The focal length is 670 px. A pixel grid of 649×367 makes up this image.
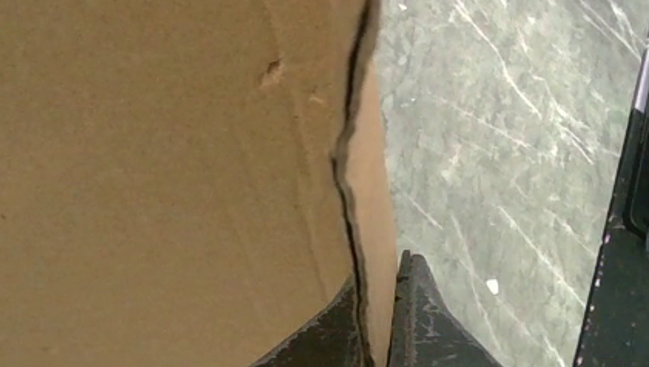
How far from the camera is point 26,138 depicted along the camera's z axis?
0.463 feet

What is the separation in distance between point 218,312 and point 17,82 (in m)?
0.066

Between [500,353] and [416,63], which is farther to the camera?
[416,63]

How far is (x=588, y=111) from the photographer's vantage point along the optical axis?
52.0 cm

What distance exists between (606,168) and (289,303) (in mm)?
419

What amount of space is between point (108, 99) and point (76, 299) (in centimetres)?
6.2

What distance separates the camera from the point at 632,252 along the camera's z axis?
18.66 inches

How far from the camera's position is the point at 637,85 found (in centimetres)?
55.3

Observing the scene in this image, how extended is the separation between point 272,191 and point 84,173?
3.9cm

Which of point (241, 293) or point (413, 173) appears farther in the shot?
point (413, 173)

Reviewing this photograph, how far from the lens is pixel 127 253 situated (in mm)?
156

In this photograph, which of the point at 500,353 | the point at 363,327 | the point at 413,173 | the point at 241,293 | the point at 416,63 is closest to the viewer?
the point at 363,327

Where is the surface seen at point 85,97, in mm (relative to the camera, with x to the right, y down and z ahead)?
(-44, -16, 132)

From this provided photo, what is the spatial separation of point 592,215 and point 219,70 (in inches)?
16.60

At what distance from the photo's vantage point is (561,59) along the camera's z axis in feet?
1.751

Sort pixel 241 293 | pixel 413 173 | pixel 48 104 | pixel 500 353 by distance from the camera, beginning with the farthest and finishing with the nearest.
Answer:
1. pixel 413 173
2. pixel 500 353
3. pixel 241 293
4. pixel 48 104

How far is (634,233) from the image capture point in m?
0.480

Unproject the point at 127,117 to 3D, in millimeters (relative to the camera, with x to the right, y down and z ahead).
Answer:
(-37, -12, 133)

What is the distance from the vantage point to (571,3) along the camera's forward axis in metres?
0.566

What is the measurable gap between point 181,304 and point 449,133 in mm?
332

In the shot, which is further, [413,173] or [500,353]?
[413,173]

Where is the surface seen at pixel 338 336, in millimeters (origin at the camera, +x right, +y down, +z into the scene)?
(2, 22, 94)

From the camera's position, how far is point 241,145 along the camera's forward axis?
13.1 cm
